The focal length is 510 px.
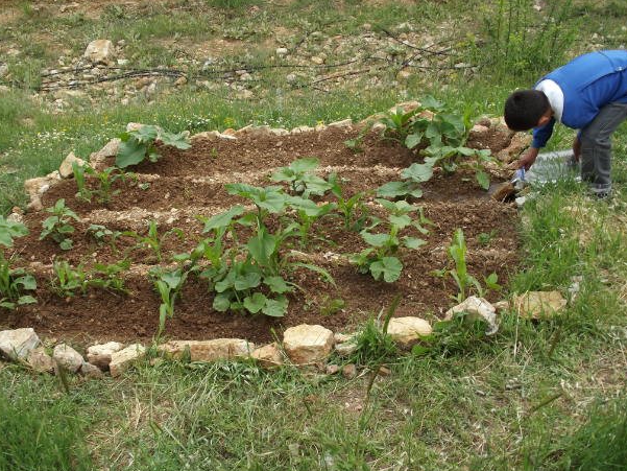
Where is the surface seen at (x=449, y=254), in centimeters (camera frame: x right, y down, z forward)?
(82, 11, 306)

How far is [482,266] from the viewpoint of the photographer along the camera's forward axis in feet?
10.0

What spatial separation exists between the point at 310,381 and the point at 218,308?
691 millimetres

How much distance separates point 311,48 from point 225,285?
7.13 m

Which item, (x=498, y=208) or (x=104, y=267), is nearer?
(x=104, y=267)

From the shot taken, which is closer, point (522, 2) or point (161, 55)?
point (522, 2)

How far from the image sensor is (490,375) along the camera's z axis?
94.0 inches

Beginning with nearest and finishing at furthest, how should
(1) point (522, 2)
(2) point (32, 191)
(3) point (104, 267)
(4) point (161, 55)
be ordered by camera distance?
(3) point (104, 267) → (2) point (32, 191) → (1) point (522, 2) → (4) point (161, 55)

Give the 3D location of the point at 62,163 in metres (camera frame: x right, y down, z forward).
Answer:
(-2.26, -0.65, 4.52)

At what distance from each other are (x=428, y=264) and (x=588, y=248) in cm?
91

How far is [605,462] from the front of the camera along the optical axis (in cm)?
180

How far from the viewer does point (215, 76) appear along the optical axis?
826 cm

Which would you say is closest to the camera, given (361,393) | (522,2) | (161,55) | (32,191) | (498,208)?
(361,393)

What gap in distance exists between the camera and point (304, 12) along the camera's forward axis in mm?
10060

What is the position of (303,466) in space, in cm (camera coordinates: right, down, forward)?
(-4, 93, 204)

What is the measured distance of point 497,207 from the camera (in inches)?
141

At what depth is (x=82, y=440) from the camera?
6.96 ft

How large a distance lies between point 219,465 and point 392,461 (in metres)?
0.70

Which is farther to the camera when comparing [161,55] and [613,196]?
[161,55]

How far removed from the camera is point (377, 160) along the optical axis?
171 inches

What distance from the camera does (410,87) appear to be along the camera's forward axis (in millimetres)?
6802

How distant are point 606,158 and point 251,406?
9.46 feet

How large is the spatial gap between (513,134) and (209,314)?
3.10m
